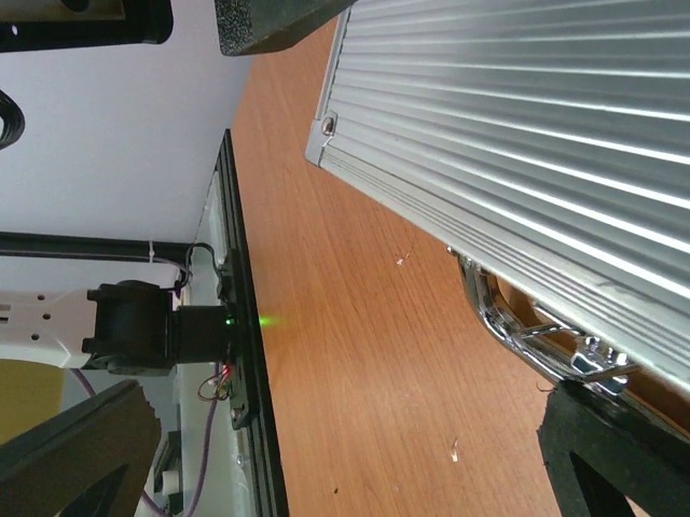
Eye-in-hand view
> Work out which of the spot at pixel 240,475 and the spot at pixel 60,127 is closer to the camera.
The spot at pixel 240,475.
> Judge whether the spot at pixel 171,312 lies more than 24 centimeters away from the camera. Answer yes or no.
Yes.
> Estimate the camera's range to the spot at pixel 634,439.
6.6 centimeters.
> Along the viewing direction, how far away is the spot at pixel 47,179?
62.8 centimeters.
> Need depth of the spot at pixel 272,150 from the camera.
41.2 centimeters.
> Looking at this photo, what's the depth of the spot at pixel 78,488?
6.8 centimeters.
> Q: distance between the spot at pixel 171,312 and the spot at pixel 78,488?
39.2 centimeters.
